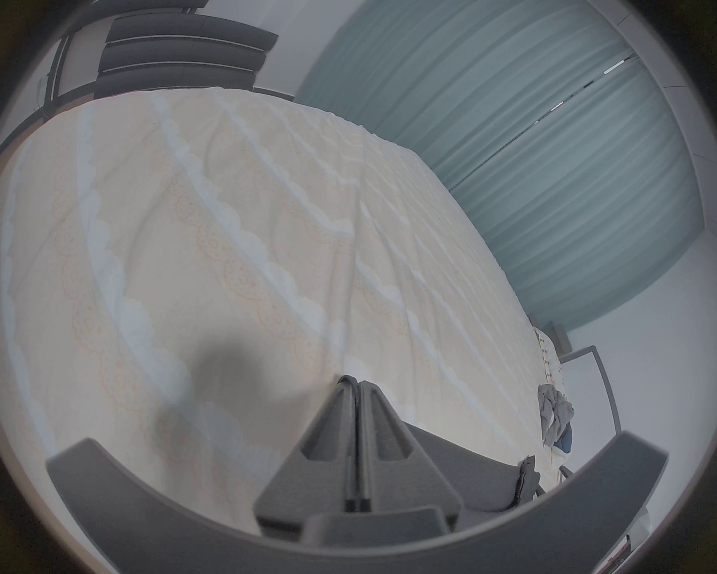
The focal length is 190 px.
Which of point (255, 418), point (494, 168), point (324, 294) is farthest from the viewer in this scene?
point (494, 168)

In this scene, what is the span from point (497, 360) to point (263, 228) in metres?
0.415

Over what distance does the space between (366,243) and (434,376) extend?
0.145 m

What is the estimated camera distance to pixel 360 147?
330 millimetres

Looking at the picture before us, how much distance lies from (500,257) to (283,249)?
163.1 centimetres

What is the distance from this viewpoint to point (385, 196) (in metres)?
0.290

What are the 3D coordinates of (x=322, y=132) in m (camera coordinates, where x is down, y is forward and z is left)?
(-0.259, 0.269, 0.059)

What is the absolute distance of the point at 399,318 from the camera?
0.168 metres

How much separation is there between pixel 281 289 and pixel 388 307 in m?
0.092

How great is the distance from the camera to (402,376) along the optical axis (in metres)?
0.141

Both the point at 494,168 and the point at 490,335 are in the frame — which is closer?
the point at 490,335

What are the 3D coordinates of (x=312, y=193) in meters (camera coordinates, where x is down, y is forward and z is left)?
(-0.093, 0.178, 0.045)

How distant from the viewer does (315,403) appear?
93mm

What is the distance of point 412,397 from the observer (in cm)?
13.6

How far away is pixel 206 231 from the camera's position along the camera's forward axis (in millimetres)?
96

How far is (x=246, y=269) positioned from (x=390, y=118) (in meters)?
1.750

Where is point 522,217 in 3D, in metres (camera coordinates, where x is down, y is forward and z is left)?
(-0.491, 1.069, -1.173)

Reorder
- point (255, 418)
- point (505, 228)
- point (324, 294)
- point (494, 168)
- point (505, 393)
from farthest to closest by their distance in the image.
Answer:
point (505, 228), point (494, 168), point (505, 393), point (324, 294), point (255, 418)

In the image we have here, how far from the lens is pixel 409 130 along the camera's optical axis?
119.1 cm

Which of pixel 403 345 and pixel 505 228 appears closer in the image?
pixel 403 345

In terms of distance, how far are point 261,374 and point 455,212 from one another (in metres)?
0.892

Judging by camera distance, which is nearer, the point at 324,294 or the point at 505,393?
the point at 324,294

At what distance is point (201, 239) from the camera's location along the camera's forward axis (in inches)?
3.63
